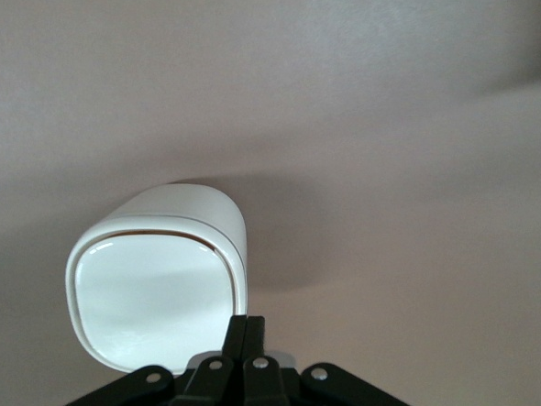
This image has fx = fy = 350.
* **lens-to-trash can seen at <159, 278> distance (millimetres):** 247
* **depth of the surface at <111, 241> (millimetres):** 239
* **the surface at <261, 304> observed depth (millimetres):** 415
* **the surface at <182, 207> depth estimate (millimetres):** 278
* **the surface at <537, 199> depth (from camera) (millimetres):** 384
